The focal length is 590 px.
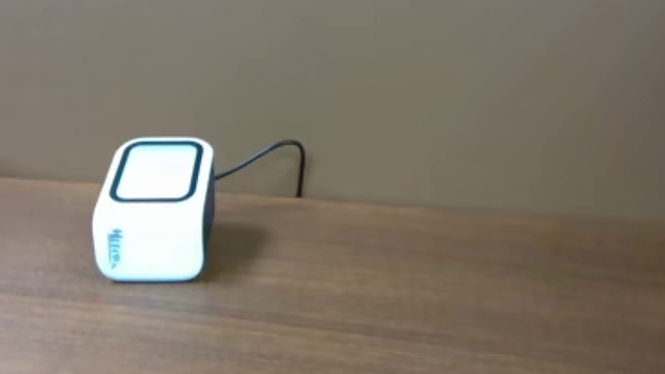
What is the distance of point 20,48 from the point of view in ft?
2.095

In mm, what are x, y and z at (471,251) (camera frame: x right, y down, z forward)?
(129, 60, 544)

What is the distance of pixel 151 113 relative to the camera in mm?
644

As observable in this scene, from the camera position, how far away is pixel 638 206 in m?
0.598

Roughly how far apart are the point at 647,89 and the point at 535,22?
12.4cm

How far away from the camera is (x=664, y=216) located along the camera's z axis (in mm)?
599

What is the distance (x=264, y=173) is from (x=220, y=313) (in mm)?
231

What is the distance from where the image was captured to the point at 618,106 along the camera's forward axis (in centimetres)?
56.3

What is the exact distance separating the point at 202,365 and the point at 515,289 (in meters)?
0.259

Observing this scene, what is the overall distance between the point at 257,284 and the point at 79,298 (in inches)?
5.57

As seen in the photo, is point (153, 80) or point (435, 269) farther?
point (153, 80)

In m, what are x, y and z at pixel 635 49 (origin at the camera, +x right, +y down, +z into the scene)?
(0.276, -0.125, 0.541)

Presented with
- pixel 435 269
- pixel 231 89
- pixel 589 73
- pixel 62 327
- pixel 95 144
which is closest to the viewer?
pixel 62 327

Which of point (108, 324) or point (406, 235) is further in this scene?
point (406, 235)

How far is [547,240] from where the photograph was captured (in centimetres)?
56.5

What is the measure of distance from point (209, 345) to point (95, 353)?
0.079m

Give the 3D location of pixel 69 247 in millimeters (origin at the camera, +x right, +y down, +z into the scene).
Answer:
(-244, 57, 543)

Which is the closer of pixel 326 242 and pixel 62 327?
pixel 62 327

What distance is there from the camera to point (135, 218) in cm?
47.1

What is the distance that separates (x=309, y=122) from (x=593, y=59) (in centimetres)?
27.8

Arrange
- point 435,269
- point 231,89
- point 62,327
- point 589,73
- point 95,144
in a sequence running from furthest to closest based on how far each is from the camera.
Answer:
point 95,144 > point 231,89 > point 589,73 > point 435,269 > point 62,327

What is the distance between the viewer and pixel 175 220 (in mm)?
471

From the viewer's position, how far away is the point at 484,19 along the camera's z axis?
551 millimetres
